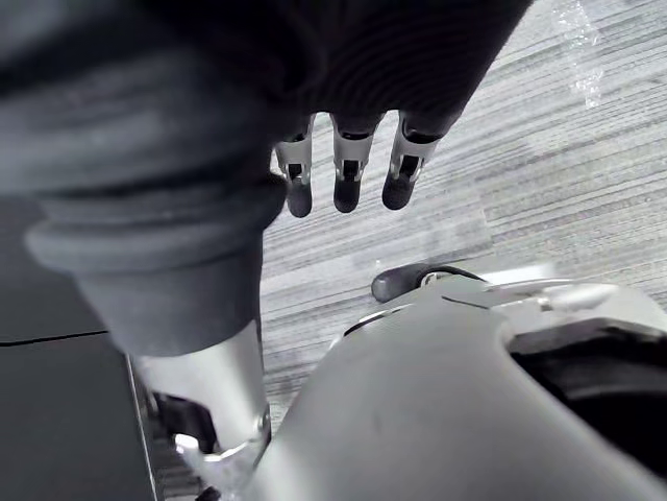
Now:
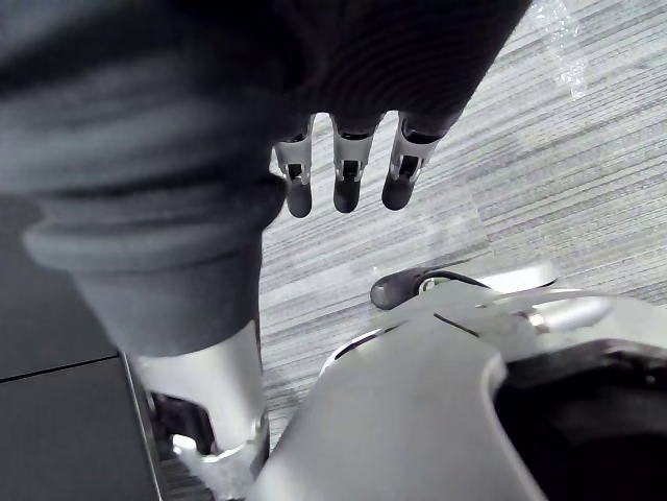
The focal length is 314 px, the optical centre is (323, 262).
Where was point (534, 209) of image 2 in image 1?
[539, 213]
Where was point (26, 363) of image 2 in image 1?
[24, 332]
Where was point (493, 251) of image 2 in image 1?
[496, 252]
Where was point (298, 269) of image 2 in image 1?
[300, 258]
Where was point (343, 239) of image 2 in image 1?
[347, 230]
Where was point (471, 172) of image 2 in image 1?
[480, 173]
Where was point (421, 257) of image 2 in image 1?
[424, 253]
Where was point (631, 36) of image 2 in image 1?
[647, 50]
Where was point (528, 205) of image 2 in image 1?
[534, 209]
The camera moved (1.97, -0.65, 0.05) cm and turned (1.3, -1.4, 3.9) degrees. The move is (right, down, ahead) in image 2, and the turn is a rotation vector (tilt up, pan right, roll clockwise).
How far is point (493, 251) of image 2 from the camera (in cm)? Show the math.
Match in image 1: (496, 252)
Lens distortion: small
With the camera's turn undone = (496, 252) rotated by (-1.3, 1.4, -3.9) degrees = (505, 247)
Disparity in x = 505 - 493 = 12 px
Pixels from centre = 505 - 323 = 182 px
Depth = (focal length * move right - pixels from centre * move ahead) / disparity = (314 * 1.97 - 182 * 0.05) / 12 = (618.58 - 9.1) / 12 = 609.48 / 12 = 50.8 cm
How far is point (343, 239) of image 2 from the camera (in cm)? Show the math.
Match in image 1: (347, 230)
Lens distortion: small
With the camera's turn undone = (347, 230) rotated by (-1.3, 1.4, -3.9) degrees = (353, 235)
Disparity in x = 353 - 343 = 10 px
Pixels from centre = 353 - 323 = 30 px
Depth = (focal length * move right - pixels from centre * move ahead) / disparity = (314 * 1.97 - 30 * 0.05) / 10 = (618.58 - 1.5) / 10 = 617.08 / 10 = 61.7 cm
